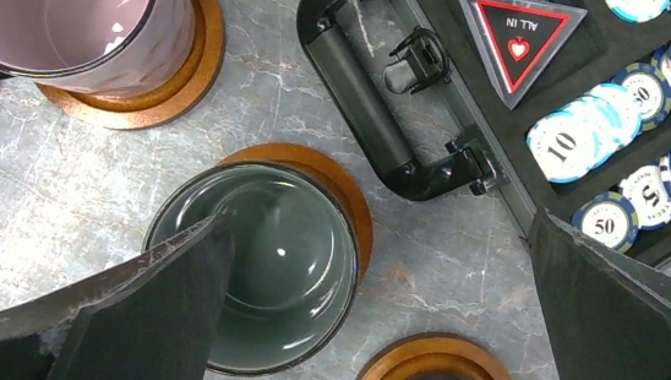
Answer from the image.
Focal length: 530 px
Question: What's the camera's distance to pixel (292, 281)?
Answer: About 12.3 in

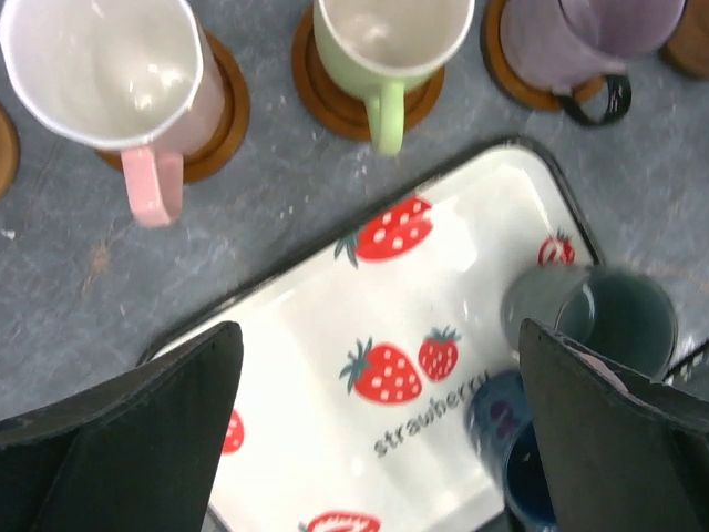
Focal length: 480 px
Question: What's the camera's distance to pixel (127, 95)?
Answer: About 12.0 in

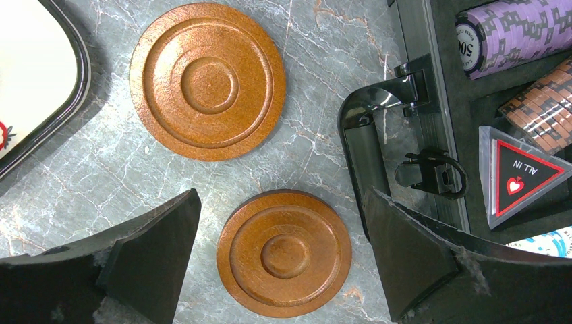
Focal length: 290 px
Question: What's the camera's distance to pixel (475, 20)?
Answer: About 6.3 in

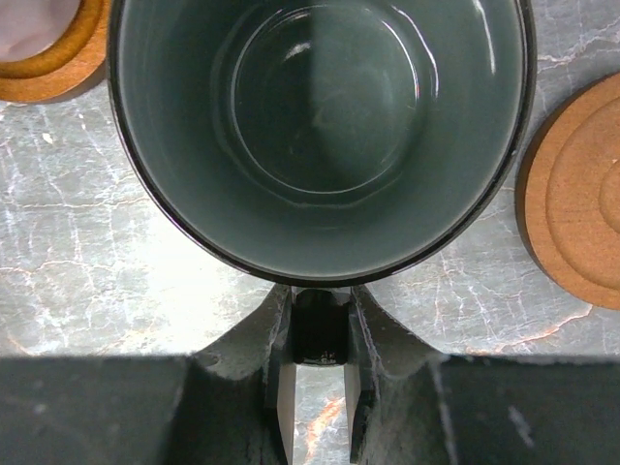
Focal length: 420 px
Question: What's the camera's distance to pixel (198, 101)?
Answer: About 5.1 in

